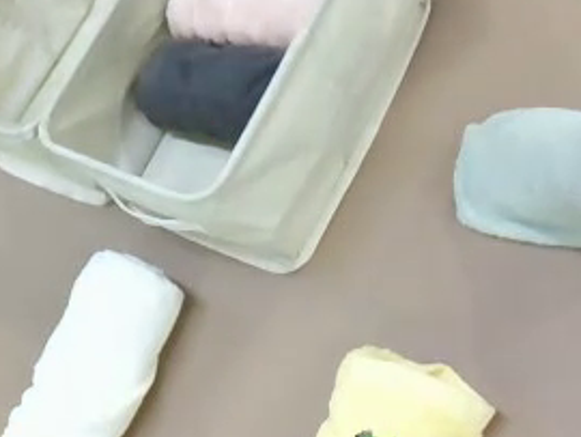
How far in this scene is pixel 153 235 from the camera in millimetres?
708

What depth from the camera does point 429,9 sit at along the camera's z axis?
665 millimetres

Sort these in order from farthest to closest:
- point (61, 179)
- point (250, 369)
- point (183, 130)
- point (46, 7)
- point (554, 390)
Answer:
1. point (46, 7)
2. point (61, 179)
3. point (183, 130)
4. point (250, 369)
5. point (554, 390)

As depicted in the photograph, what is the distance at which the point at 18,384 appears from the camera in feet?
2.312

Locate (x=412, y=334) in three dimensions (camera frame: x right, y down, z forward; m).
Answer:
(0.090, 0.083, 0.561)

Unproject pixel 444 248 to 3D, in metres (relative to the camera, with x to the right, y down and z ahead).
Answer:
(0.116, 0.022, 0.579)

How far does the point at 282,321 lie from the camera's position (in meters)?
0.612

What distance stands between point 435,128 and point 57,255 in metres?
0.389

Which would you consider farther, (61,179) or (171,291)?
(61,179)

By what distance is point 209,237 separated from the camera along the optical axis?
637mm

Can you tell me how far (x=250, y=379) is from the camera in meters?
0.603

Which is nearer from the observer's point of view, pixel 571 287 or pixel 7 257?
pixel 571 287

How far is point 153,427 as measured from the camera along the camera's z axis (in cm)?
62.2

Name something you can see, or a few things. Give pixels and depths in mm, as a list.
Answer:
- white roll (89,379): 589 mm

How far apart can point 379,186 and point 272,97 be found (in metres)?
0.141

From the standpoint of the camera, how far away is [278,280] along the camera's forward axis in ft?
2.065

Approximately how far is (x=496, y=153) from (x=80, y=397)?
36.0 cm

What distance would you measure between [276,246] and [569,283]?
8.57 inches
